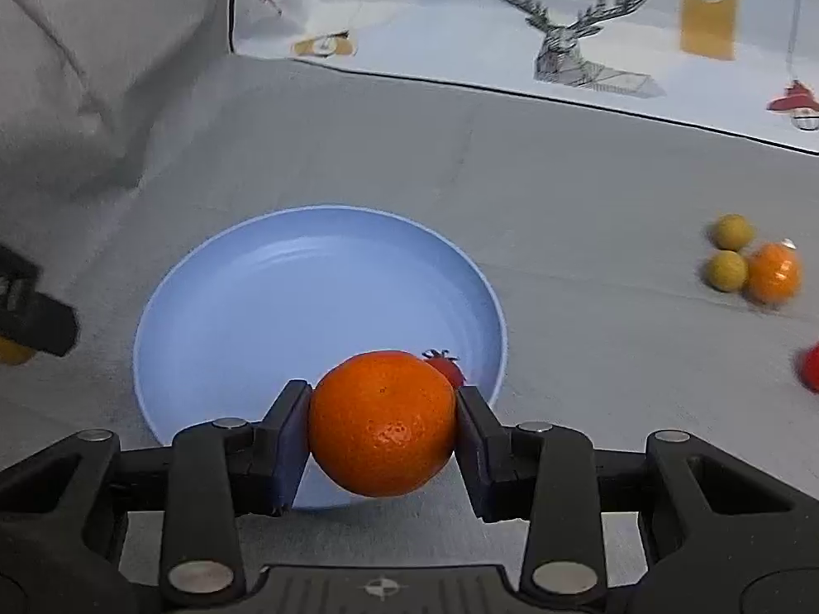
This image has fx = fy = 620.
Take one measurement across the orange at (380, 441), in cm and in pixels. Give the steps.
Physical span ≈ 3.2 cm
Edges: (373, 497), (392, 350)
Apparent span = √((392 − 373)² + (497 − 350)²) = 148 px
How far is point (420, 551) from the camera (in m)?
0.255
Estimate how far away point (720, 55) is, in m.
0.545
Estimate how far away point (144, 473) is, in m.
0.086
